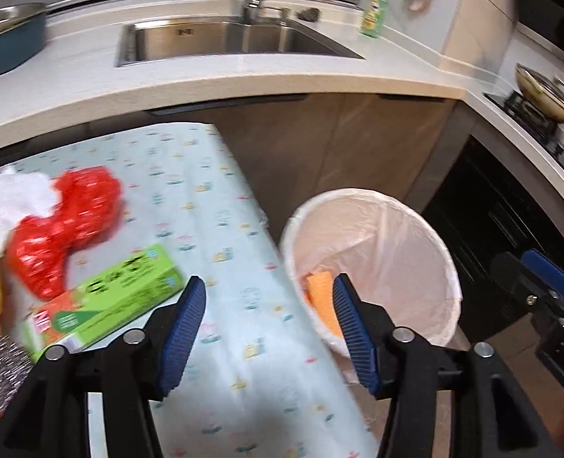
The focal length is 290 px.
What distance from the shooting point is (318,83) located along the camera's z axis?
489 millimetres

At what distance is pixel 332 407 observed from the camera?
204 mm

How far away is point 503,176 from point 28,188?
1121mm

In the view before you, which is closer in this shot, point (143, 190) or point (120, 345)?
point (120, 345)

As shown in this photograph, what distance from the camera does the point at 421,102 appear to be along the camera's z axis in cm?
68.5

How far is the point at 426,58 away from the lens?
0.78m

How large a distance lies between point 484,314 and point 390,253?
0.78m

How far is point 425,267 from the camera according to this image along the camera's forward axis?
40.1cm

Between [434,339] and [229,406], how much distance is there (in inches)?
9.17

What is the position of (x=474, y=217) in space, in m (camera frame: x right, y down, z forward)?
(0.673, -0.025, 0.844)

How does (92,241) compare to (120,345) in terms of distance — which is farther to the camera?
(92,241)

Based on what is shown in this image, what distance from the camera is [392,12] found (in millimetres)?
819

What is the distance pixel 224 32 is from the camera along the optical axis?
0.74 metres

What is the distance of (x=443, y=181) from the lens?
36.41 inches

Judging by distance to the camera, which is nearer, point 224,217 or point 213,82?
point 224,217

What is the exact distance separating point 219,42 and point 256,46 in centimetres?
12.0

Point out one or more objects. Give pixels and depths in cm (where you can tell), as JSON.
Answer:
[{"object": "green box", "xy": [108, 299], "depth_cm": 20.3}, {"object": "table", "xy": [248, 392], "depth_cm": 20.3}, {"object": "dark patterned packet", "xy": [3, 369]}, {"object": "crumpled red plastic bag", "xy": [66, 224], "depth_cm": 22.0}, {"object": "trash bin", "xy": [374, 266], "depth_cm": 48.1}]

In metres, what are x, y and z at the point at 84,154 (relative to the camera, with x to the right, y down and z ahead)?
(-0.287, -0.103, 0.336)
